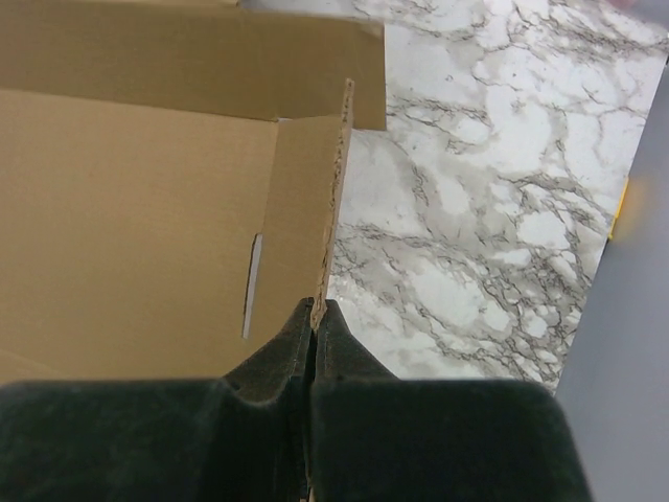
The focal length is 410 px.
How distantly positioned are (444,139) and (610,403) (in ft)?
0.96

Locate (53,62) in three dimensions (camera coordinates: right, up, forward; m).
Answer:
(-0.144, 0.097, 0.205)

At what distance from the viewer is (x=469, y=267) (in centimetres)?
40.4

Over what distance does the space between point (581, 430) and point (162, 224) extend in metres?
0.41

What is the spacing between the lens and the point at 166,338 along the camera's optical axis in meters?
0.23

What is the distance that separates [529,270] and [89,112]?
15.49 inches

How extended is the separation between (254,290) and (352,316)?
0.19 m

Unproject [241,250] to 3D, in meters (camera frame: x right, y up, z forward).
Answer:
(-0.050, 0.002, 0.214)

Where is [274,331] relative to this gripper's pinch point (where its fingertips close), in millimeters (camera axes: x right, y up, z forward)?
(-26, -19, 55)

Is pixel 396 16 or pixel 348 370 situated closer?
pixel 348 370

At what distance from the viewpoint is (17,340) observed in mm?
236

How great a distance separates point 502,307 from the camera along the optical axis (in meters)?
0.41

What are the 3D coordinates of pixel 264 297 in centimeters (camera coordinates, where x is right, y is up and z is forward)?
(-3.7, -2.2, 20.9)

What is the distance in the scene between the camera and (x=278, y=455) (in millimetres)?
54

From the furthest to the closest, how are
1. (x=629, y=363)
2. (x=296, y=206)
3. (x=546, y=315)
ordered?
(x=546, y=315)
(x=629, y=363)
(x=296, y=206)

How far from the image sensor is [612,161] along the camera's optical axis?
436mm

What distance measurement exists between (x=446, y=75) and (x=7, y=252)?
1.308 ft

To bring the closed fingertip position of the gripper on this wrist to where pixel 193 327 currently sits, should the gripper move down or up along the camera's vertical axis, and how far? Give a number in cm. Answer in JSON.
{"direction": "down", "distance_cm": 2.1}

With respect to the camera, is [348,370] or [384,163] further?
[384,163]

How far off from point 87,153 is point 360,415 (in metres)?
0.26

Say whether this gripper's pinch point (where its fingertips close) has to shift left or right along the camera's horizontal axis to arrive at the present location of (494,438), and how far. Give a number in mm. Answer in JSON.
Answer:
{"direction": "right", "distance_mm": 17}

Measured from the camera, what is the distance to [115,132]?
0.750 ft

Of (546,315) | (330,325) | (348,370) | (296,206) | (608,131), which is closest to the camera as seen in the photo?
(348,370)

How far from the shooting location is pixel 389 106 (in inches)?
15.97

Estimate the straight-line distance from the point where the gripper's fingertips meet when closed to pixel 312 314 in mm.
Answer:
26

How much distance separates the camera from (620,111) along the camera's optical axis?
443 millimetres

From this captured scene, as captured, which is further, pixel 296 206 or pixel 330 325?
pixel 296 206
